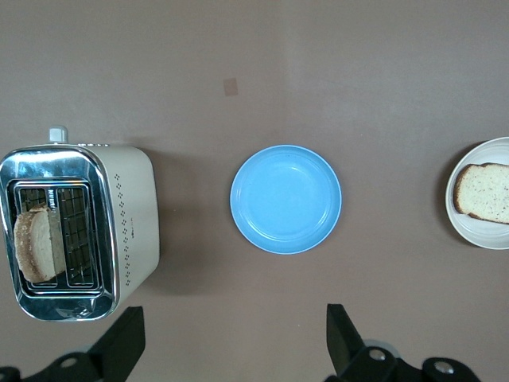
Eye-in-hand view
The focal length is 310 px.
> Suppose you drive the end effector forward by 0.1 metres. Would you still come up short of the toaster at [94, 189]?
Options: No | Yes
Yes
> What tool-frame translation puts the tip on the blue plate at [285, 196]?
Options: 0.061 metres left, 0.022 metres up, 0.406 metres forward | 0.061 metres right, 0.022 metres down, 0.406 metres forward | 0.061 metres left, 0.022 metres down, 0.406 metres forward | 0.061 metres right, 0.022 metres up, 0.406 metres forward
0.061 metres right, 0.022 metres up, 0.406 metres forward
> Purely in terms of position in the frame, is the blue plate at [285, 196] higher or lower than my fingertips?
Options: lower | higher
higher
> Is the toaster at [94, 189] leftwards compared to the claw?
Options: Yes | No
Yes
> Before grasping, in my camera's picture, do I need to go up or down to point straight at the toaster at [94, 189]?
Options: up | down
up
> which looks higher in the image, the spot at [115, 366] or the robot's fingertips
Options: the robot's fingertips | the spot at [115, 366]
the robot's fingertips
